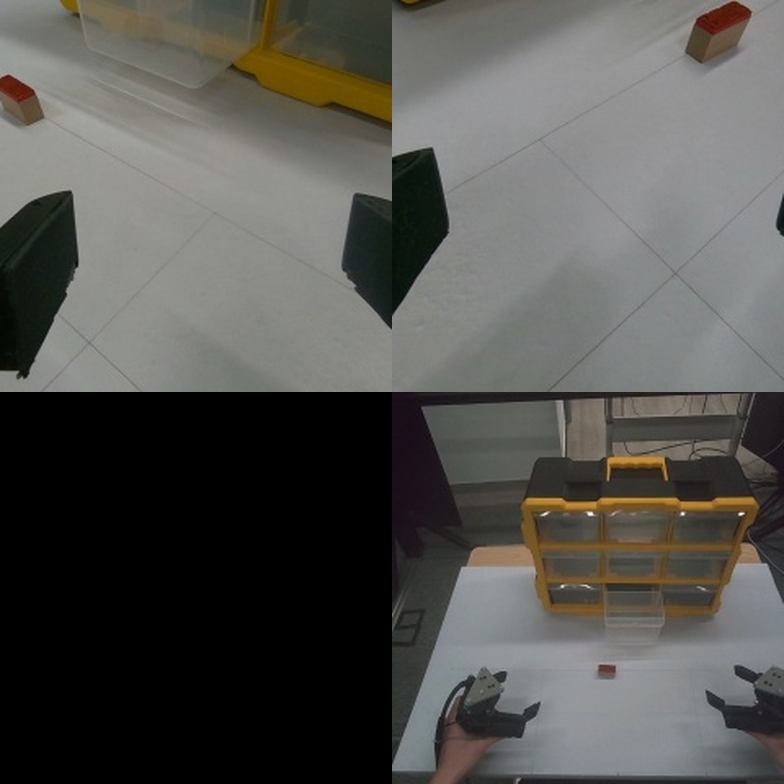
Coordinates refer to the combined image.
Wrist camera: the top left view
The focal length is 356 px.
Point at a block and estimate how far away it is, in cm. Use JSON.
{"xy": [18, 98], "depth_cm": 24.5}
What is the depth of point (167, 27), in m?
0.225
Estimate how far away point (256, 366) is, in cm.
14.5
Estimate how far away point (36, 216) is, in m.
0.082
